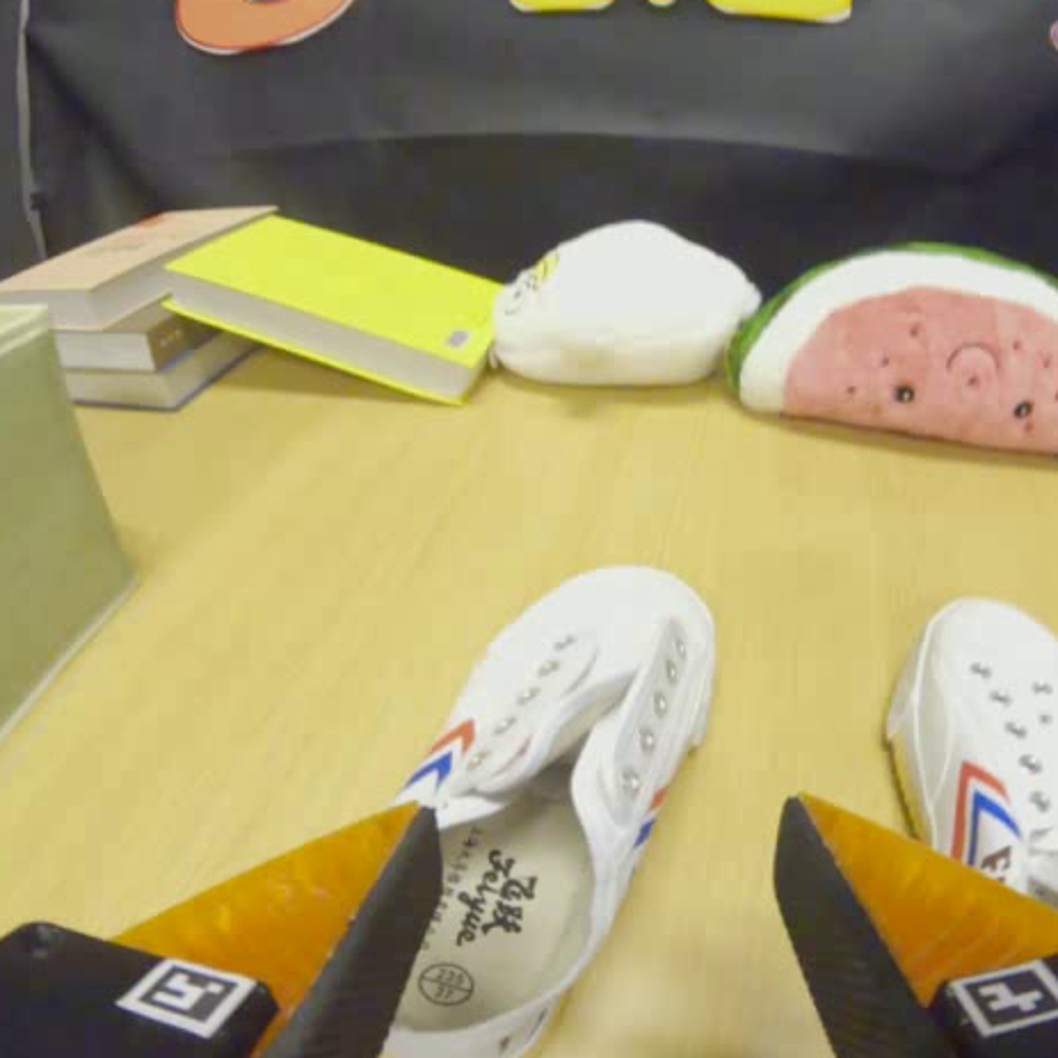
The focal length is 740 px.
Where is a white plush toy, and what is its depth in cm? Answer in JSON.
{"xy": [622, 309], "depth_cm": 48.6}
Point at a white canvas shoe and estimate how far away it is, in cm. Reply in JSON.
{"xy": [997, 720], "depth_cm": 22.4}
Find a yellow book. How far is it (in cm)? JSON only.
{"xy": [286, 282], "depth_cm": 50.9}
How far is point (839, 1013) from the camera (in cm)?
8.7
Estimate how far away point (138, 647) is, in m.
0.294
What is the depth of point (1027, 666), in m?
0.244
